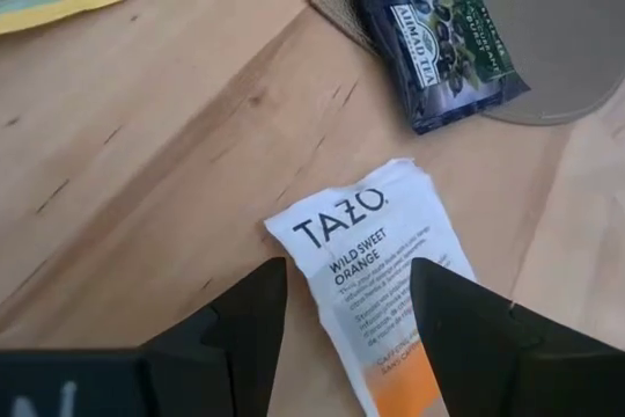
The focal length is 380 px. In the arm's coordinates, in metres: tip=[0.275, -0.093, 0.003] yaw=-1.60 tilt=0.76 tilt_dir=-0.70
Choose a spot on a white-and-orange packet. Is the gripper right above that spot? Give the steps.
White-and-orange packet: pixel (388, 294)
Spot straight below the gripper: (339, 278)
Offset right in the picture ~ 0.019 m
Offset up in the picture ~ -0.005 m
Picture right, in the arm's axes = (cos(yaw), sin(yaw)) = (cos(-1.60), sin(-1.60)) = (-0.029, -1.000)
Picture up, in the arm's axes = (-sin(yaw), cos(yaw)) = (1.000, -0.029)
Move = offset right * picture right + offset up * picture up = 0.019 * (-0.029, -1.000) + (-0.005) * (1.000, -0.029) = (-0.006, -0.019) m
New position = tip + move = (0.275, -0.093) + (-0.006, -0.019) = (0.269, -0.112) m
Length of the move = sqrt((-0.006)**2 + (-0.019)**2) = 0.01992 m
Lined up (within 0.02 m)? 0.01992 < 0.02, so yes
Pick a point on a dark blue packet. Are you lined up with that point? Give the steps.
Dark blue packet: pixel (445, 58)
Spot straight below the gripper: (339, 278)
Offset right in the picture ~ 0.046 m
Offset up in the picture ~ 0.085 m
Picture right, in the arm's axes = (cos(yaw), sin(yaw)) = (cos(-1.60), sin(-1.60)) = (-0.029, -1.000)
Picture up, in the arm's axes = (-sin(yaw), cos(yaw)) = (1.000, -0.029)
Move = offset right * picture right + offset up * picture up = 0.046 * (-0.029, -1.000) + 0.085 * (1.000, -0.029) = (0.084, -0.048) m
New position = tip + move = (0.275, -0.093) + (0.084, -0.048) = (0.359, -0.141) m
Length of the move = sqrt(0.084**2 + (-0.048)**2) = 0.097 m
Lined up (within 0.02 m)? 0.097 >= 0.02, so no
